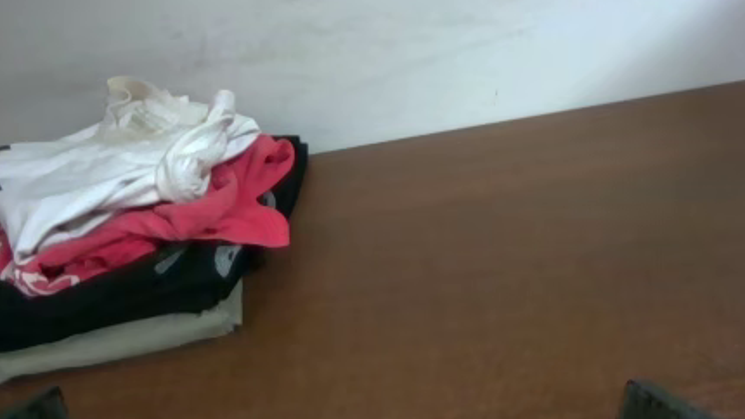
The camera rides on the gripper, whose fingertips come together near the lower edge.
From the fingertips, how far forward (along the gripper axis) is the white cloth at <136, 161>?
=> 29.6 centimetres from the fingertips.
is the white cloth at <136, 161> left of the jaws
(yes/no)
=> yes
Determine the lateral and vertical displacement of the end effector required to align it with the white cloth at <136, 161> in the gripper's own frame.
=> Move 14.9 centimetres to the left and 6.7 centimetres down.
